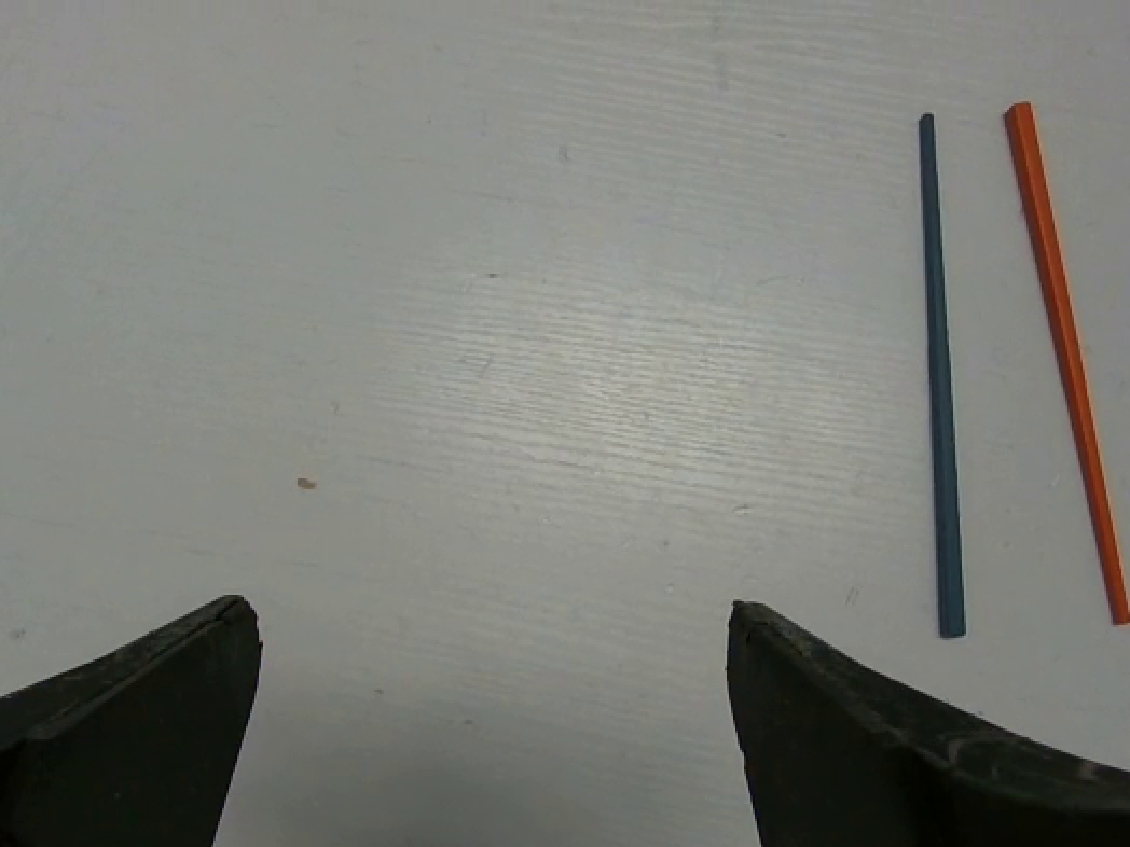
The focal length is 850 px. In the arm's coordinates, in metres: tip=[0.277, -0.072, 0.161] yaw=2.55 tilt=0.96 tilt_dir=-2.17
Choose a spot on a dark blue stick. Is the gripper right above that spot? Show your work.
Dark blue stick: pixel (939, 354)
Spot straight below the gripper: (506, 604)
Gap right in the picture ≈ 0.154 m
Gap up in the picture ≈ 0.088 m
Picture right, in the arm's axes = (cos(yaw), sin(yaw)) = (cos(2.55), sin(2.55)) = (-0.830, 0.558)
Picture up, in the arm's axes = (-sin(yaw), cos(yaw)) = (-0.558, -0.830)
Move = gap right × picture right + gap up × picture up = 0.154 × (-0.830, 0.558) + 0.088 × (-0.558, -0.830) = (-0.177, 0.013) m
Target = tip + move = (0.277, -0.072) + (-0.177, 0.013) = (0.100, -0.059) m
Length of the move = √((-0.177)² + 0.013²) = 0.177 m
Lined up (within 0.02 m)? 0.177 ≥ 0.02, so no
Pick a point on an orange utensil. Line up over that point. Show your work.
Orange utensil: pixel (1021, 128)
Spot straight below the gripper: (506, 604)
Gap right in the picture ≈ 0.184 m
Gap up in the picture ≈ 0.168 m
Picture right, in the arm's axes = (cos(yaw), sin(yaw)) = (cos(2.55), sin(2.55)) = (-0.830, 0.558)
Picture up, in the arm's axes = (-sin(yaw), cos(yaw)) = (-0.558, -0.830)
Move = gap right × picture right + gap up × picture up = 0.184 × (-0.830, 0.558) + 0.168 × (-0.558, -0.830) = (-0.246, -0.037) m
Target = tip + move = (0.277, -0.072) + (-0.246, -0.037) = (0.031, -0.109) m
Length of the move = √((-0.246)² + (-0.037)²) = 0.249 m
Lined up before the move (within 0.02 m)? 0.249 ≥ 0.02, so no
